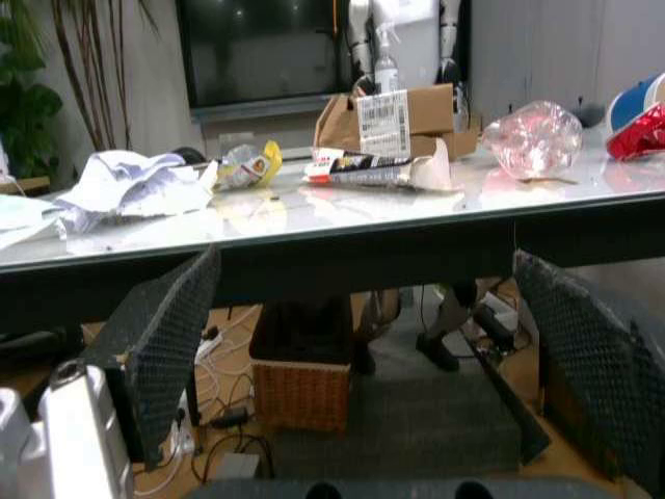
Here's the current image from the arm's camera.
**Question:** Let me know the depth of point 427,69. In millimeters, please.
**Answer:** 1053

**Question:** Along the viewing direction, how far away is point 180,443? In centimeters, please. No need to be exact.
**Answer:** 120

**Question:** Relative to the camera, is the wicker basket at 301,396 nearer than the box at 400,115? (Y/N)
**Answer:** N

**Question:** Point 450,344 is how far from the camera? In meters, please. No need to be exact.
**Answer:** 1.43

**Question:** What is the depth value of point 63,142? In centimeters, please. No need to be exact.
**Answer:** 253

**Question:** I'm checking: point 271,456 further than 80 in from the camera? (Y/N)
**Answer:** N

